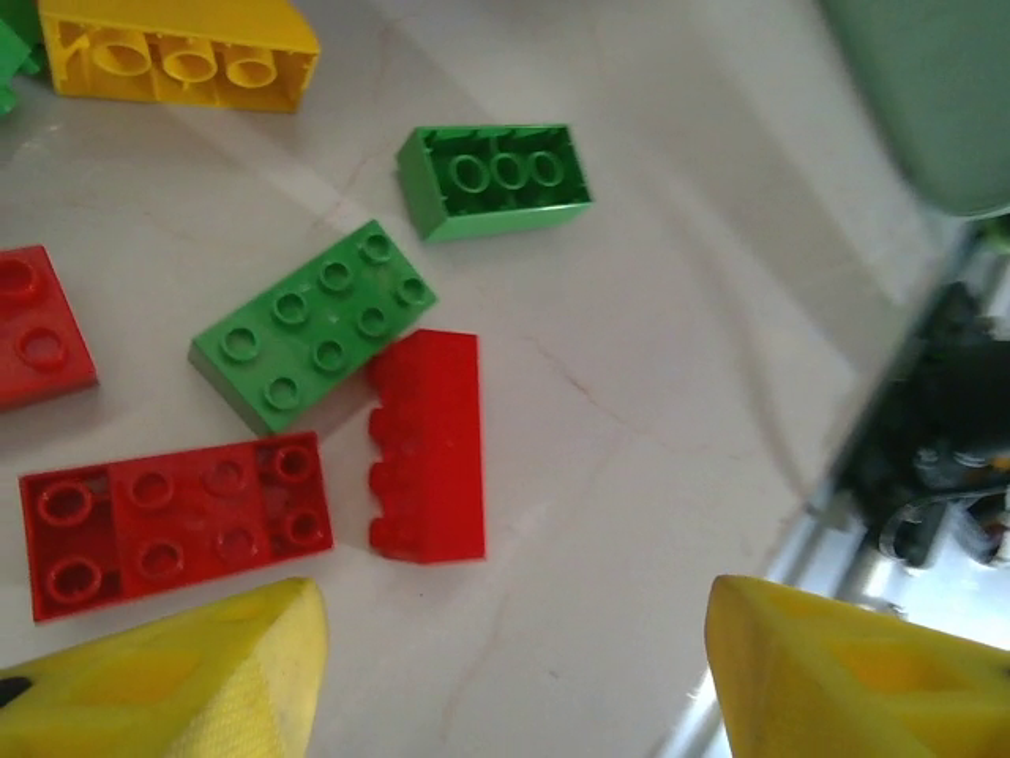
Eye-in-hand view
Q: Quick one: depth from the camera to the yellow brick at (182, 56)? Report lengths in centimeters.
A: Looks like 16.6 cm.
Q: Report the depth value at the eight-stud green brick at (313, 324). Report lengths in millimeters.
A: Around 168 mm.
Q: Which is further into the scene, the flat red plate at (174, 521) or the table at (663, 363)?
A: The table is more distant.
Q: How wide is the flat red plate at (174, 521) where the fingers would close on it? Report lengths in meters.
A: roughly 0.030 m
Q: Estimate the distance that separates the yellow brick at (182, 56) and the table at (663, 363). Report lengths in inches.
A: 7.7 in or so.
